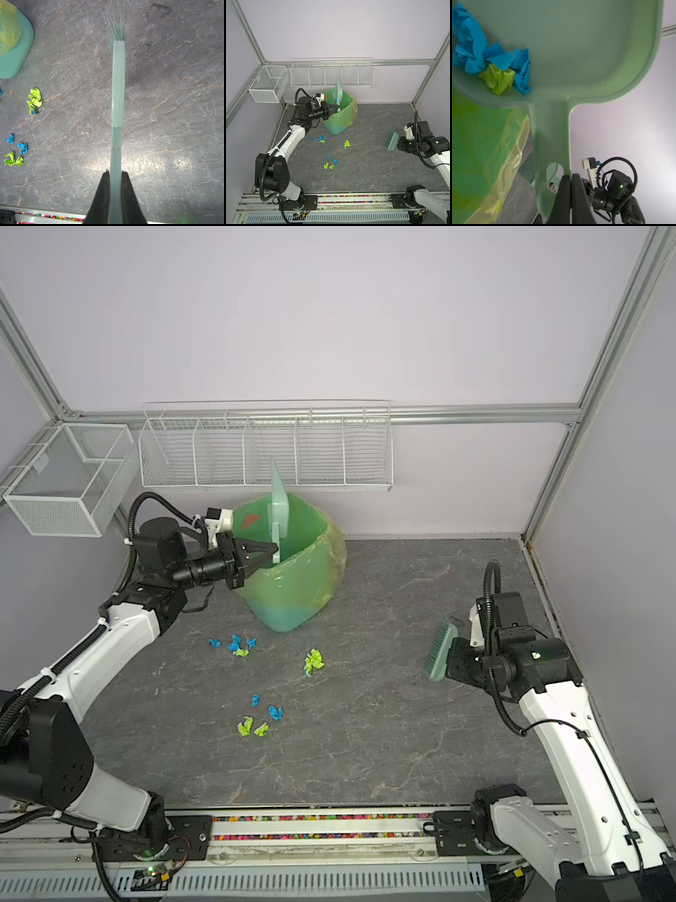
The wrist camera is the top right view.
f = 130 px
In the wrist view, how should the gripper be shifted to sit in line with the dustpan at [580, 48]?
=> 11 mm to the right and 84 mm up
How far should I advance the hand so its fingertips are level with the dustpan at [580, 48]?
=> approx. 49 mm
